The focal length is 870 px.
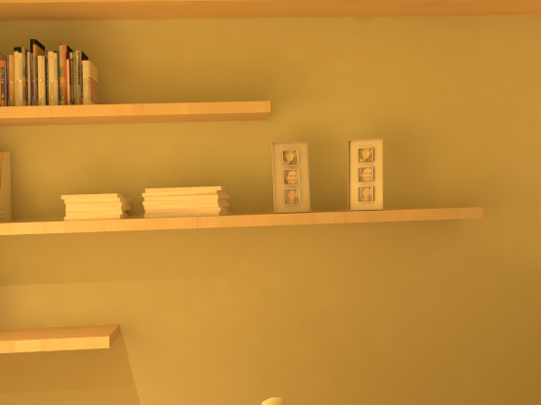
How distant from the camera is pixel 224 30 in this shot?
3345 mm

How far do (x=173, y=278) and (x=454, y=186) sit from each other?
1151 millimetres

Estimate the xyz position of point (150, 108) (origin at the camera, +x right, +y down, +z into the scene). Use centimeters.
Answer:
(-42, -33, 303)

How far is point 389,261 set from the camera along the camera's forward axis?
3377 mm

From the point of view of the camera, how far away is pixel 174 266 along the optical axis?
10.9ft

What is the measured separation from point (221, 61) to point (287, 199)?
611 mm

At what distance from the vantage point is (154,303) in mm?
3332

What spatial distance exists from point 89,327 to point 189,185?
0.64 meters

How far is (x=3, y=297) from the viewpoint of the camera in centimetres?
331

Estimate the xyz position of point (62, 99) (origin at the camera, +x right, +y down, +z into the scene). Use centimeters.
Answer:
(-74, -37, 310)

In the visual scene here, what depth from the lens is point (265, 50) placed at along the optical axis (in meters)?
3.35

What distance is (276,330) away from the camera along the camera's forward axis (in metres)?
3.36

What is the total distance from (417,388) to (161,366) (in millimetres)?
990

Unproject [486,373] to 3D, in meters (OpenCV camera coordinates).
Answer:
(0.85, 0.67, 3.39)

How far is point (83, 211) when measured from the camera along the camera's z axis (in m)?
3.04

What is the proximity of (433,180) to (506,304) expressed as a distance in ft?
1.88

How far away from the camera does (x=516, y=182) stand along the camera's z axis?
3401mm

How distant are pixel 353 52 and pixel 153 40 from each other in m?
0.78
